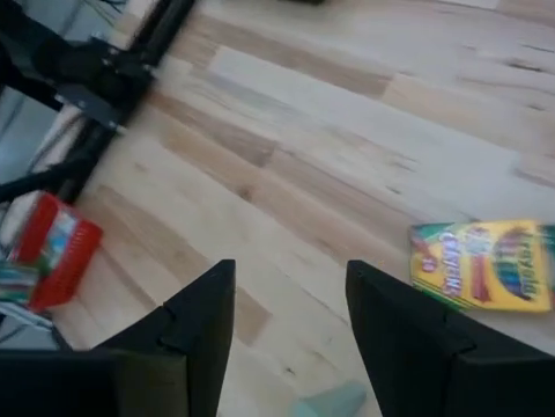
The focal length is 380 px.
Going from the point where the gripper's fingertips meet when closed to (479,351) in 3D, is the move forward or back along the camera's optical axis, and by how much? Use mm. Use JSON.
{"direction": "back", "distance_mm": 50}

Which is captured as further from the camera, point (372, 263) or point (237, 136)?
point (237, 136)

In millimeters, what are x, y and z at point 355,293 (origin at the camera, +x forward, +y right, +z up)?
(99, 20, -22)

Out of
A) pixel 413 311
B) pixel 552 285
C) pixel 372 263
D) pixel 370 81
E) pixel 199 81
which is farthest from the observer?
pixel 199 81

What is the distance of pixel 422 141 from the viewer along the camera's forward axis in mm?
397

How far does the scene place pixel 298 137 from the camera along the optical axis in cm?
46.1

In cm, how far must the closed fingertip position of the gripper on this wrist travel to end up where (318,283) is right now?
30.2

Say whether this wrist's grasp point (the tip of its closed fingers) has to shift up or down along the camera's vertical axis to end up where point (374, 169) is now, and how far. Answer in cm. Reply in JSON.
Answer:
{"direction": "up", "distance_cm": 6.0}

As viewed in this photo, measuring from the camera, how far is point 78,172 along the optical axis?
592 mm

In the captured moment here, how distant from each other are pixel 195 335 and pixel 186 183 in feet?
1.547

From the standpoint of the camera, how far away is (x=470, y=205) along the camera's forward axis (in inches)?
14.26

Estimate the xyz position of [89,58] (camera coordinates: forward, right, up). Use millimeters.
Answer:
(539, -278, 221)

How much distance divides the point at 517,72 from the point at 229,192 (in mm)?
332

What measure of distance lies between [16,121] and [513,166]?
285.7 cm

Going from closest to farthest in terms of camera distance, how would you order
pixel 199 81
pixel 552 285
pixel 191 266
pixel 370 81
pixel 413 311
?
1. pixel 413 311
2. pixel 552 285
3. pixel 370 81
4. pixel 191 266
5. pixel 199 81

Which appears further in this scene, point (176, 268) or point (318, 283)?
point (176, 268)

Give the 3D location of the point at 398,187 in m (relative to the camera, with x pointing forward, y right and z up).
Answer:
(0.395, 0.123, 0.022)

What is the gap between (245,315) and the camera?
0.427 metres

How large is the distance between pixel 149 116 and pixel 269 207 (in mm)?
280

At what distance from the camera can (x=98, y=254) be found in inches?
21.93

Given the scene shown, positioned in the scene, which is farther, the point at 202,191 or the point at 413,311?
the point at 202,191

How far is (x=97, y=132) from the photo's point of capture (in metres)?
0.600

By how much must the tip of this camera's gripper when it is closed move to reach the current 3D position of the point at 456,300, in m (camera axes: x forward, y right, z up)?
(0.211, 0.144, -0.057)

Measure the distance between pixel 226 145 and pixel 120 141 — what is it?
21.3 cm

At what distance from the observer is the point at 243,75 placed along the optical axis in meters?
0.528

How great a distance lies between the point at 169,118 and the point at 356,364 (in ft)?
1.401

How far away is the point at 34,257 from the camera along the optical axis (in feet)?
1.922
